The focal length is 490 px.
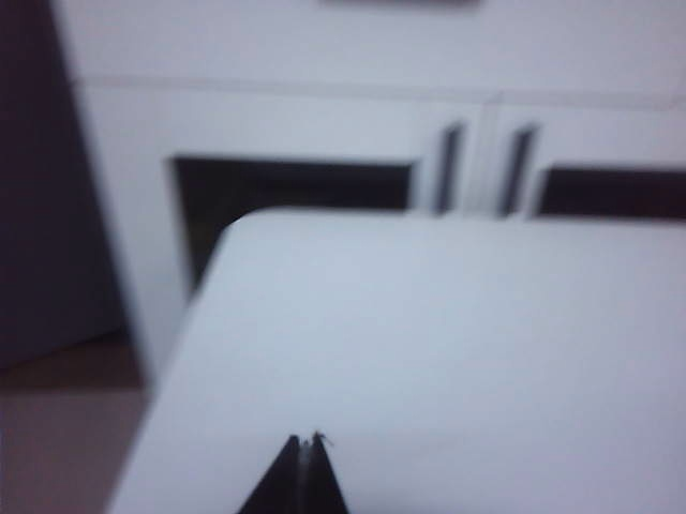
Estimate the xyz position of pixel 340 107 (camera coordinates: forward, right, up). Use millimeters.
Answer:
(481, -12, 149)

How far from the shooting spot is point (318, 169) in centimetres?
51.9

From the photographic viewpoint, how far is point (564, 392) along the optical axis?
0.285 m

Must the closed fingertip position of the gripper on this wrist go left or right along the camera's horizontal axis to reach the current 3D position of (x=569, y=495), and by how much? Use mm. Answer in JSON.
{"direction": "right", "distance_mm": 110}

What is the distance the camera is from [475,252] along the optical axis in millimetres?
435

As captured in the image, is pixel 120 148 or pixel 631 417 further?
pixel 120 148

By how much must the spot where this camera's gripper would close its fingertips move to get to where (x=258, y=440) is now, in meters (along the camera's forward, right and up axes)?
(0.152, -0.038, -0.054)

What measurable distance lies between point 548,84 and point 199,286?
0.439m

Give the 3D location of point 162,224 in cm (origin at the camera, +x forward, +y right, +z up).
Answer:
(53.5, -20.8, 3.7)

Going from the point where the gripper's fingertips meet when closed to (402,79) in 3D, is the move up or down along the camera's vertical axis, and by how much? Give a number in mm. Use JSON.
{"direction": "up", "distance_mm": 210}

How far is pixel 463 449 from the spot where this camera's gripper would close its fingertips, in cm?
17.6

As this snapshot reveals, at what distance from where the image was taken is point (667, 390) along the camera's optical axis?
0.947 ft

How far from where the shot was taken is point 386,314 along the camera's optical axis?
34.8 cm

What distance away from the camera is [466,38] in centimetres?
45.4

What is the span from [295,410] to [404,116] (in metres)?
0.329

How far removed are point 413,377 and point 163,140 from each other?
13.96 inches

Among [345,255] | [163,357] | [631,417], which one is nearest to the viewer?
[631,417]

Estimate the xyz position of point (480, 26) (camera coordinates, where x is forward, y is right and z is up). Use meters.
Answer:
(0.449, 0.118, 0.213)

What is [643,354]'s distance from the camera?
0.316 m

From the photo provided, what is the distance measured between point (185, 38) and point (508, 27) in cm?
29.4

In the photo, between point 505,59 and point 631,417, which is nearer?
point 631,417

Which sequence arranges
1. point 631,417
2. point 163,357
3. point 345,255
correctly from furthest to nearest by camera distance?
1. point 163,357
2. point 345,255
3. point 631,417

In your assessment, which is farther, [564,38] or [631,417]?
[564,38]

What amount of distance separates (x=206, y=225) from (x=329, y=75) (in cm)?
21.2

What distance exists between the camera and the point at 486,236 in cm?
46.4

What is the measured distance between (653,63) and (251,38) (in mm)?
386

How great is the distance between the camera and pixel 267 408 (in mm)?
265
